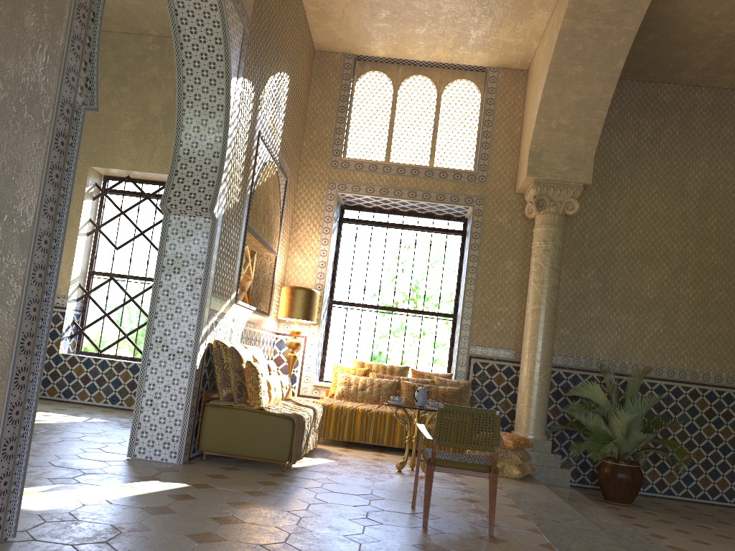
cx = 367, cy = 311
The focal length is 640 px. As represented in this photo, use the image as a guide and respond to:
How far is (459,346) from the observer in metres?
12.8

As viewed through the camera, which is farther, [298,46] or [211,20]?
[298,46]

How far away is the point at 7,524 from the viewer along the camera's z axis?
4.36m

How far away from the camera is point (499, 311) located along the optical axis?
12787 millimetres

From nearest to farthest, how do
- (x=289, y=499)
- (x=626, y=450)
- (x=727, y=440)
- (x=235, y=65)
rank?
(x=289, y=499), (x=235, y=65), (x=626, y=450), (x=727, y=440)

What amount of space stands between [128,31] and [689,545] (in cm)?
1412

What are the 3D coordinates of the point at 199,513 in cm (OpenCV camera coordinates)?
(-150, 181, 569)

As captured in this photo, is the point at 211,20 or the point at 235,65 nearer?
the point at 211,20

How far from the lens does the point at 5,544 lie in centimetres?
429

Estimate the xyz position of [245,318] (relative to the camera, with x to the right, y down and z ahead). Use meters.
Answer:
(-1.96, 0.13, 10.24)

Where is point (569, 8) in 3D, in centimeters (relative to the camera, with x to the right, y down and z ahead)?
(317, -474, 998)

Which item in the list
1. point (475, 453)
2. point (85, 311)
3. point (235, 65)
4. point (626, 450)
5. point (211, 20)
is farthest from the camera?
point (85, 311)

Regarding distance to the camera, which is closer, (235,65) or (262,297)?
(235,65)

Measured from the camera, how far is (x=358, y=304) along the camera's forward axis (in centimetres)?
1390

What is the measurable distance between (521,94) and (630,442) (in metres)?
7.26

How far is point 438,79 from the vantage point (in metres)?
13.6

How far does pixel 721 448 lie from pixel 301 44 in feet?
36.8

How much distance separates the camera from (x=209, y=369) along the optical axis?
859cm

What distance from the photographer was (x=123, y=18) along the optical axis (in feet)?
43.0

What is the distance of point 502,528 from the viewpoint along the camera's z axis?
21.5ft

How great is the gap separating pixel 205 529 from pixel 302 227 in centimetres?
871

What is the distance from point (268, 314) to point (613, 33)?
7.53m

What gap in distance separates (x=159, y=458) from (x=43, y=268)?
4.03 metres
